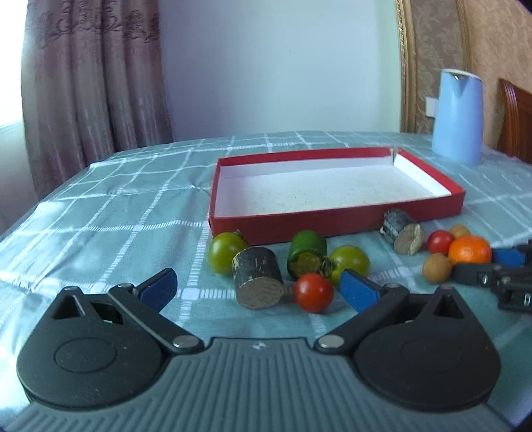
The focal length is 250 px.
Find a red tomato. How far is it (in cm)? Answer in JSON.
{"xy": [313, 292], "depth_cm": 15.2}
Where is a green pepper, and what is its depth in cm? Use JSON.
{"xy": [306, 254], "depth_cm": 18.0}
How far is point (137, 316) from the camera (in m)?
0.070
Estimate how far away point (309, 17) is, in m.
0.892
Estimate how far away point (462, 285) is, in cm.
14.9
